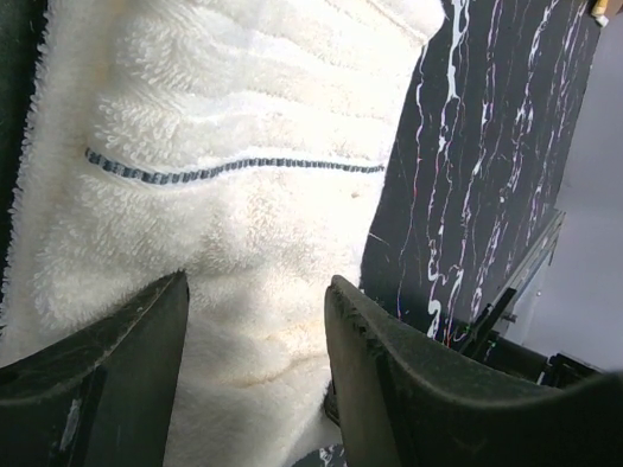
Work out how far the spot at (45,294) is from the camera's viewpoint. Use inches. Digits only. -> 4.2
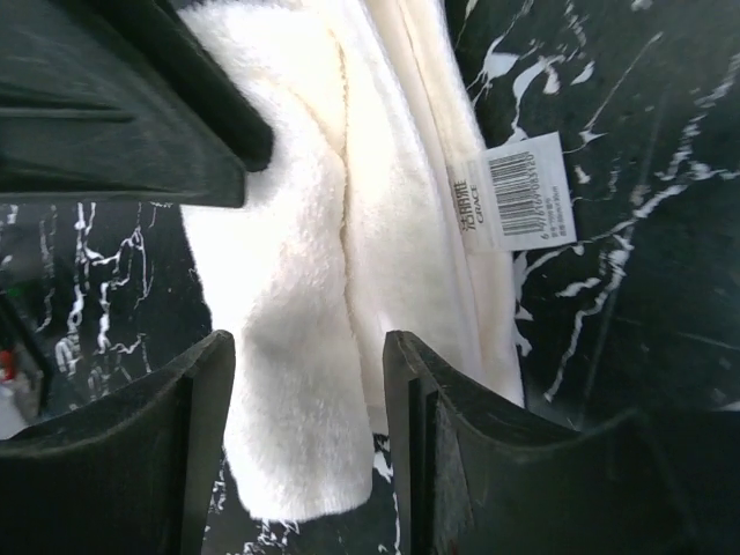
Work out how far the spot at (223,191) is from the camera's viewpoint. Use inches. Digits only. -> 5.4
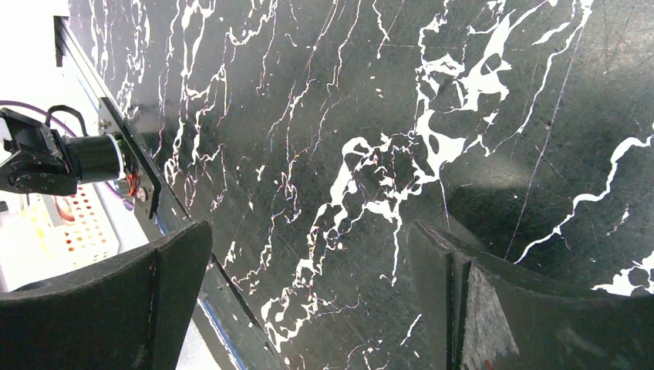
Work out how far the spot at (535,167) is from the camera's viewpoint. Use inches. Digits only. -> 5.5
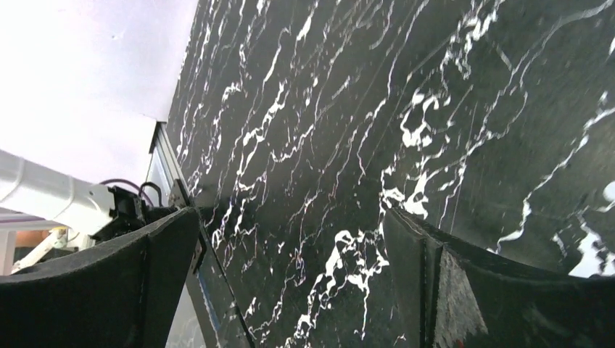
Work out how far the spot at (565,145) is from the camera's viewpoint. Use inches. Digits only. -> 6.6
